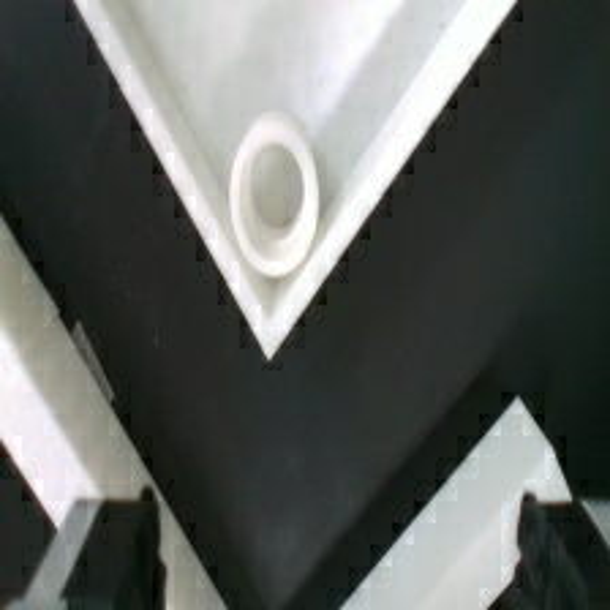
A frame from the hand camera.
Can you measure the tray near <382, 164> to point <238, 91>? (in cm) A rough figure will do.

6cm.

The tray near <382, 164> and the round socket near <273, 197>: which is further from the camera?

The round socket.

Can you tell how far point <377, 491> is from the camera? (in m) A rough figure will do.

0.21m.

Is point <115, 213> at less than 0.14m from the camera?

No.

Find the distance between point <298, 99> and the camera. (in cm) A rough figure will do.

18cm.

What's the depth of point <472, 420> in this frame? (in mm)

206mm.

